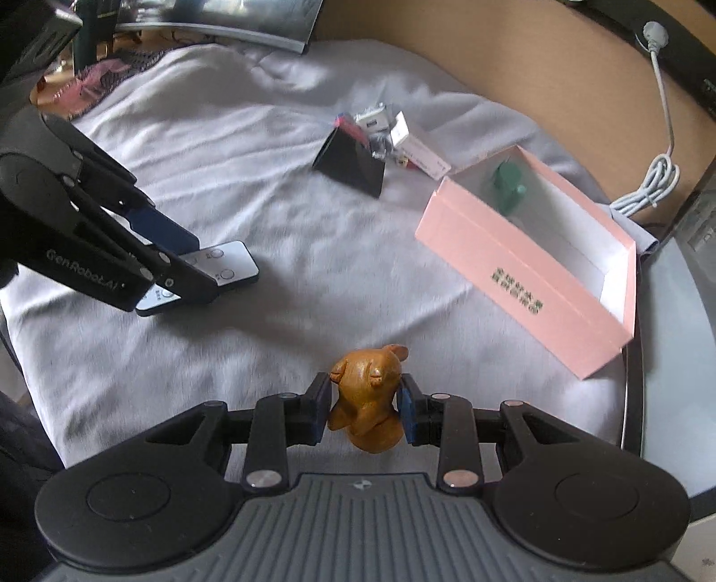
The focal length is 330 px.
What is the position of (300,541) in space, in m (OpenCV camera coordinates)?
(-0.009, 0.035, 0.040)

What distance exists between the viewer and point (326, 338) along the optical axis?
0.205 meters

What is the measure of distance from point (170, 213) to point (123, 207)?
3.27 inches

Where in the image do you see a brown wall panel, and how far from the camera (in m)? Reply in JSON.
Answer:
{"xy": [514, 66], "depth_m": 0.343}

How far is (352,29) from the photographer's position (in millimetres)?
422

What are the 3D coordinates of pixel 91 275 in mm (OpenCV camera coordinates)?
(-103, -11, 95)

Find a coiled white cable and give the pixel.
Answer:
[649,184]

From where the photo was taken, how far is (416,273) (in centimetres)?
26.1

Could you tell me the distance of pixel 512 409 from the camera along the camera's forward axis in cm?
8.4

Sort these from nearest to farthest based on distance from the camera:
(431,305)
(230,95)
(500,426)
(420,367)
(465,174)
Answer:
1. (500,426)
2. (420,367)
3. (431,305)
4. (465,174)
5. (230,95)

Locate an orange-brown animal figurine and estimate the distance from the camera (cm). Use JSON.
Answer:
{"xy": [367, 394], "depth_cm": 13.1}

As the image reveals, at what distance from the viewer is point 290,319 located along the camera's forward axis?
0.675 ft

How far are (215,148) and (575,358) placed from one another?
39.6cm

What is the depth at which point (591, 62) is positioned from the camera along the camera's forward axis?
27.3 cm

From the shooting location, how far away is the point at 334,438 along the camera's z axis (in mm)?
167

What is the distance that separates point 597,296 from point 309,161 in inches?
13.87

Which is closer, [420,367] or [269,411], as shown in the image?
[269,411]

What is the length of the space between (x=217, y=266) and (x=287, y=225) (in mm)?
77

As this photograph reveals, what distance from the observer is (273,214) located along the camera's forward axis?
0.852ft

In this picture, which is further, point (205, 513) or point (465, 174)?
point (465, 174)
